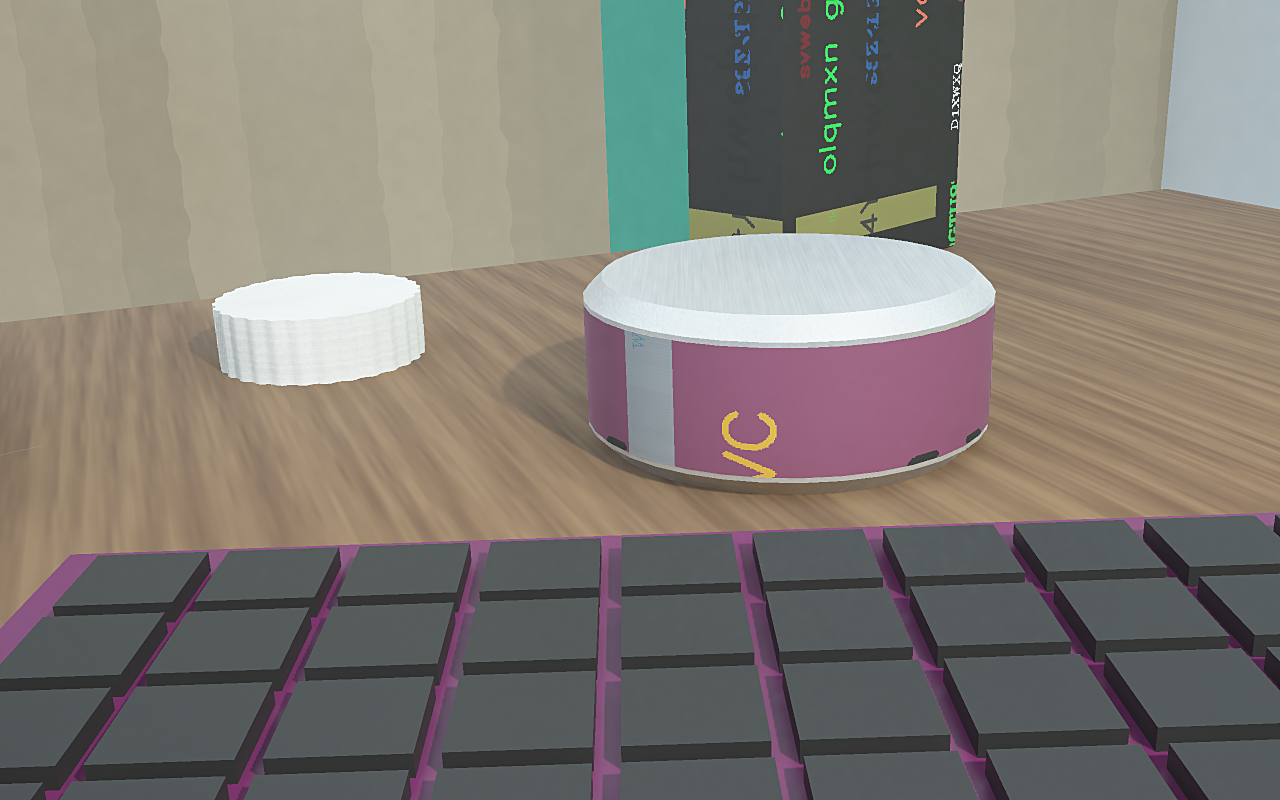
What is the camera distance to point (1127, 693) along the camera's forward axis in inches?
5.81

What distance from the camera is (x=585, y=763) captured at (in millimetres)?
140

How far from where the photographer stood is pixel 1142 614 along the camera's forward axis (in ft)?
0.54

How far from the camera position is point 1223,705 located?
0.468 ft

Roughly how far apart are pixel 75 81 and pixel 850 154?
325.5cm

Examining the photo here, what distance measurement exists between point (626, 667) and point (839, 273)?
13.1 centimetres

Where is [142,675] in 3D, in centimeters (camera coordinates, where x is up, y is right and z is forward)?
(-3.4, -6.2, 16.3)

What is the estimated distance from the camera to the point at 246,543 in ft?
0.77

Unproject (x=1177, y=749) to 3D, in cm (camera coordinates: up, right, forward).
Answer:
(-3.6, 5.5, 13.5)

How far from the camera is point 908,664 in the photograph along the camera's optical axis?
0.503 ft

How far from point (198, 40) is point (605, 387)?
3326 mm

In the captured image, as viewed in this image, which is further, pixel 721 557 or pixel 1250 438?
pixel 1250 438

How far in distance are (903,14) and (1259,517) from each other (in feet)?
0.83

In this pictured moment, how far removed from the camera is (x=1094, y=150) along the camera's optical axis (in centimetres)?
398.3

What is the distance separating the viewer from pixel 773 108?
1.252 ft

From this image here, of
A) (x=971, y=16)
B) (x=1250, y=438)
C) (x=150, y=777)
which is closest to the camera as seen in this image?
(x=150, y=777)

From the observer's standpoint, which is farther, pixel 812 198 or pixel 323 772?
pixel 812 198

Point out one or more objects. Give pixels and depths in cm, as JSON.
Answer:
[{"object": "can", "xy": [789, 361], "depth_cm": 23.6}]
